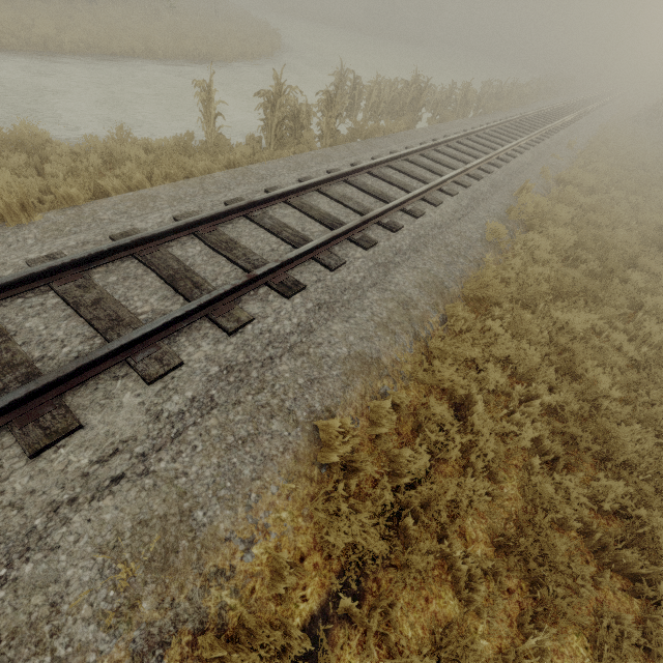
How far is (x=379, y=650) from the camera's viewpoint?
110 inches

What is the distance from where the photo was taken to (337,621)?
113 inches

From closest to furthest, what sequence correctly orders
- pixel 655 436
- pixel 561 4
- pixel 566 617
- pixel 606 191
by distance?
1. pixel 566 617
2. pixel 655 436
3. pixel 606 191
4. pixel 561 4

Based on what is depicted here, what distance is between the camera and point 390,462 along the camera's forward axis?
3.88 metres

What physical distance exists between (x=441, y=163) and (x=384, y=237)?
211 inches

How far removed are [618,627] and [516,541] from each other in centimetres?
113

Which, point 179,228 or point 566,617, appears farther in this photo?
point 179,228

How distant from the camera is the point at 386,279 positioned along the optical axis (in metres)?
5.56

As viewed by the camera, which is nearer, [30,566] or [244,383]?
[30,566]

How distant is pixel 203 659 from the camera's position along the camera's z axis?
2430 mm

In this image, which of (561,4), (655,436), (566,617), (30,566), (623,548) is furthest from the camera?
(561,4)

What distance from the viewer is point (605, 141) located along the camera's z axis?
17.6 metres

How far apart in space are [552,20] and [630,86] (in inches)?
907

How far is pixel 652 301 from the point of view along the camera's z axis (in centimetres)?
688

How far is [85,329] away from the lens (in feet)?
11.8

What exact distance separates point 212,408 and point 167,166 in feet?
19.6

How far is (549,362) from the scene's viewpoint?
5.26 m

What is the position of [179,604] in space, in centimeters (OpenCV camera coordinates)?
(-112, 201, 244)

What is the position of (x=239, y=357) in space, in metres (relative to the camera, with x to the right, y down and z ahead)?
(-1.04, 0.30, 3.76)

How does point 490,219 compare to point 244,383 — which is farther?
point 490,219

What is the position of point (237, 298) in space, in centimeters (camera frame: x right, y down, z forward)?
(-123, -43, 436)

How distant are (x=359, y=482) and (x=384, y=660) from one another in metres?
1.39
